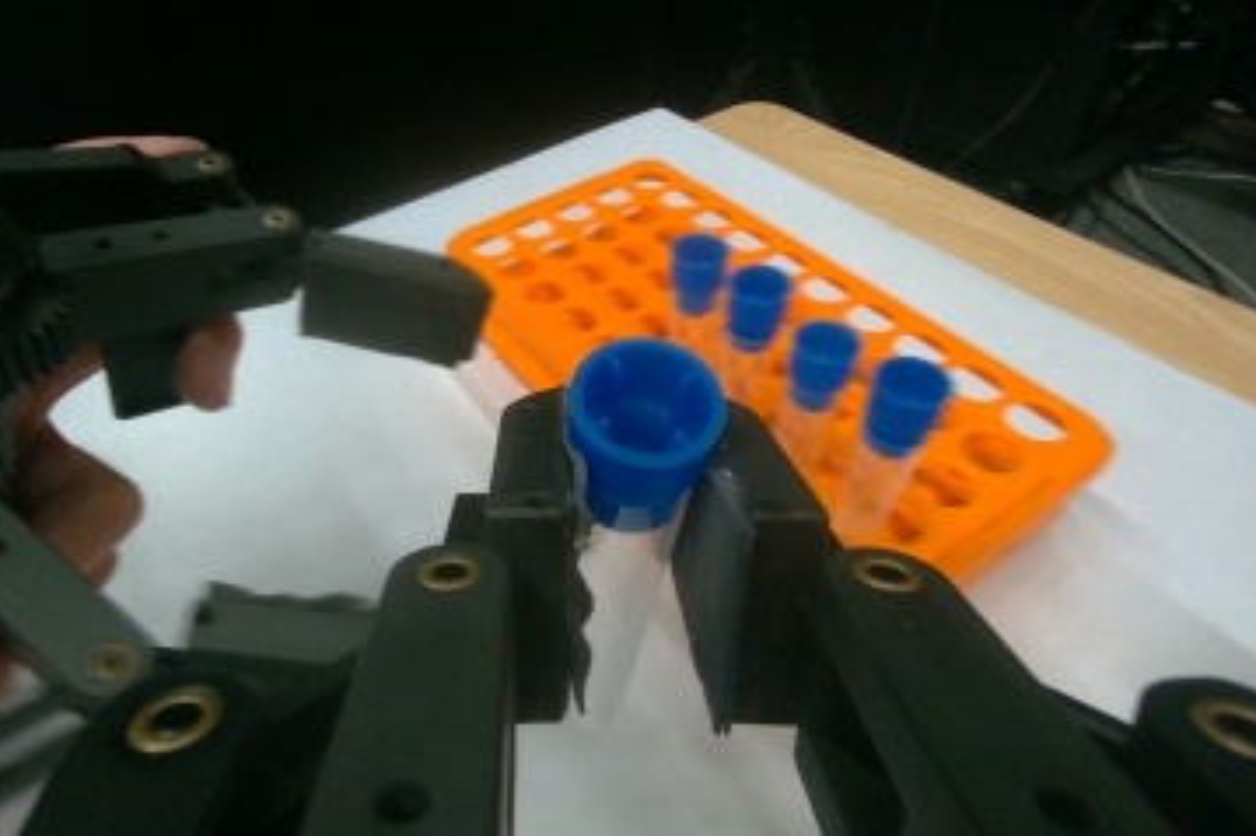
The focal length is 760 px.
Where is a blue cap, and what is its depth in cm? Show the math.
Location: (648, 407)
Opposite edges: (647, 341), (647, 526)
Size in pixels = 526 − 341 = 185 px
Real size ≈ 2.1 cm
Depth = focal length × real size ÷ size in pixels = 760 × 2.1 ÷ 185 = 8.6 cm
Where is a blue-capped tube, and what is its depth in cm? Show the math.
Location: (911, 383)
Opposite edges: (858, 440), (913, 464)
Size in pixels = √((913 − 858)² + (464 − 440)²) = 60 px
Real size ≈ 1.3 cm
Depth = focal length × real size ÷ size in pixels = 760 × 1.3 ÷ 60 = 16.5 cm
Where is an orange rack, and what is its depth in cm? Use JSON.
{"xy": [572, 257], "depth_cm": 33.6}
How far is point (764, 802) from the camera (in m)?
0.216
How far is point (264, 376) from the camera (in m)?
0.362
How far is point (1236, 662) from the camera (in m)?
0.233
